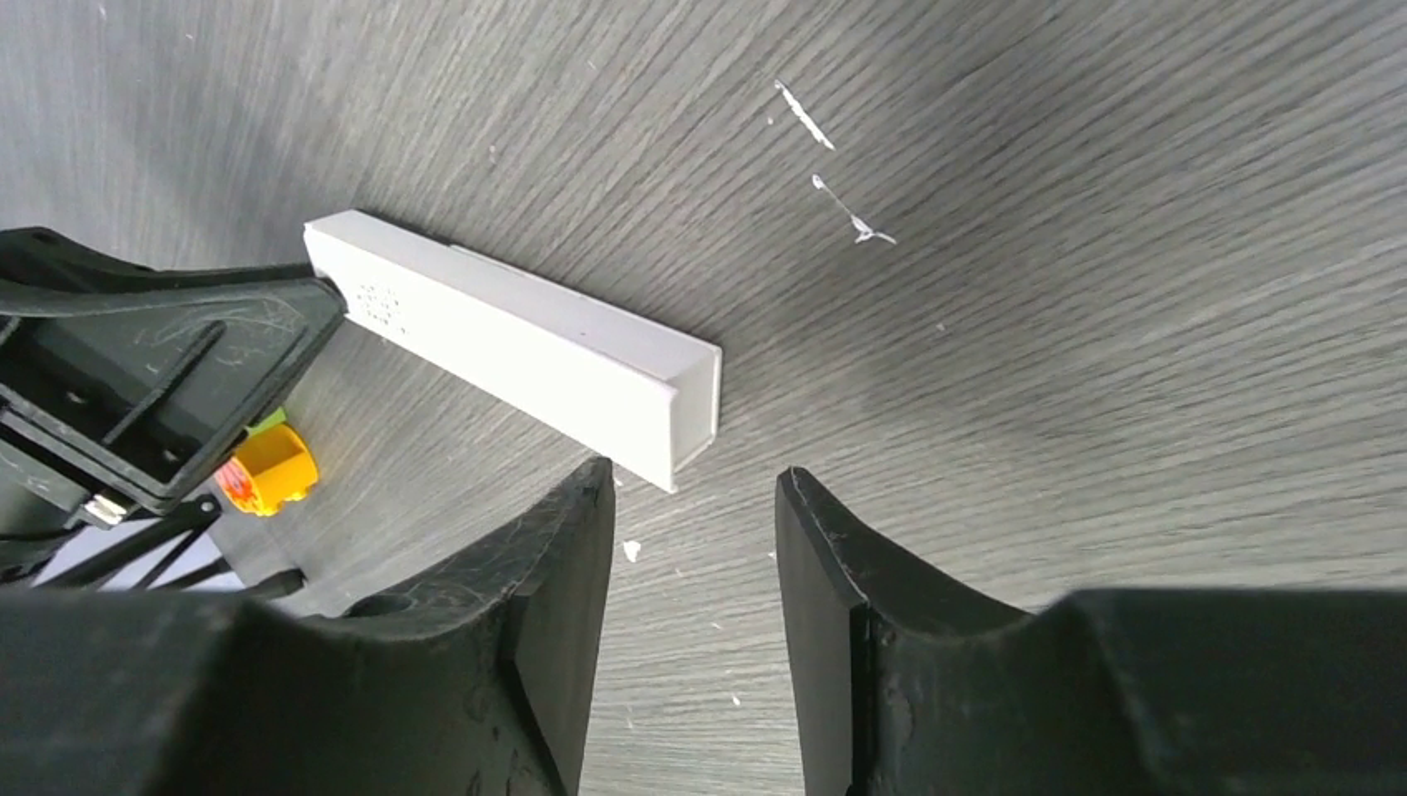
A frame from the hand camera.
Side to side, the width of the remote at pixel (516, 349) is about 1.4 inches.
